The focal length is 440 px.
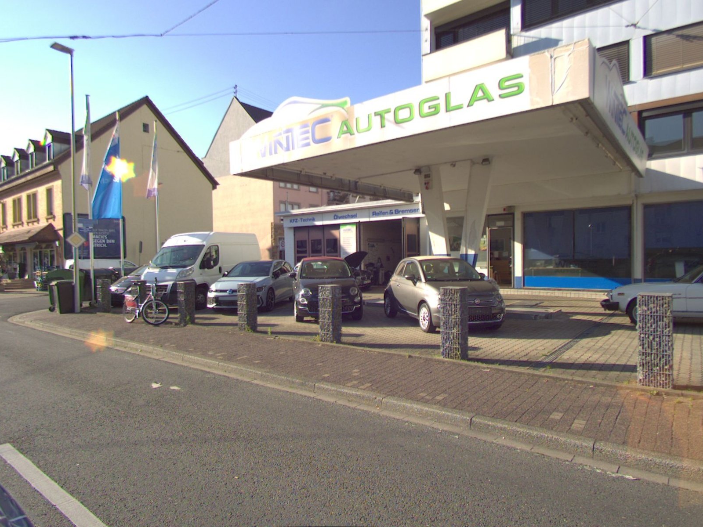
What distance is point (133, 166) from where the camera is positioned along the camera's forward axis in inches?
1186

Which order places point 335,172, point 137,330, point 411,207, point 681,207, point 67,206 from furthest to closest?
point 67,206 → point 411,207 → point 681,207 → point 335,172 → point 137,330

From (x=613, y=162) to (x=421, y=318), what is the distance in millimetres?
8187

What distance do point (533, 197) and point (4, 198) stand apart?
127 ft

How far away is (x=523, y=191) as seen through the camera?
16.0 metres

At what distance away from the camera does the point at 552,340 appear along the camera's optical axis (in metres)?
7.73

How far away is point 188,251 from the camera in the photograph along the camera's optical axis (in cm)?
1486

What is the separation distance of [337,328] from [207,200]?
30333mm

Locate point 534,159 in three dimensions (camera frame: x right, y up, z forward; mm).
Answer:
(4882, 2713, 11956)

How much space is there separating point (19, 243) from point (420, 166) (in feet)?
87.4

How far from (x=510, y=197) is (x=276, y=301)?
366 inches

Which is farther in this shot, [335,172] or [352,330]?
[335,172]

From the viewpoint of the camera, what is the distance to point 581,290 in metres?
15.5

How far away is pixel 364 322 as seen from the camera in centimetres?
1027

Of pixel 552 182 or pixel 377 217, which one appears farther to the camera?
pixel 377 217

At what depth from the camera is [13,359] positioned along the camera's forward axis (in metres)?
7.28

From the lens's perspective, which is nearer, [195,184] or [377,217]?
[377,217]

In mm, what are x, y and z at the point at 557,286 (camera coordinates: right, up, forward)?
(7309, -793, 15995)

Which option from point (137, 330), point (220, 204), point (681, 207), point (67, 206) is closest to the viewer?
point (137, 330)

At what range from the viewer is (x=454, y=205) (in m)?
17.5

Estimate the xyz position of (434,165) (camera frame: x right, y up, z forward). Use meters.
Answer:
(2.31, 2.66, 12.40)

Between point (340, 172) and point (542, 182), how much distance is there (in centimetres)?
742

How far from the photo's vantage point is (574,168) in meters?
13.5
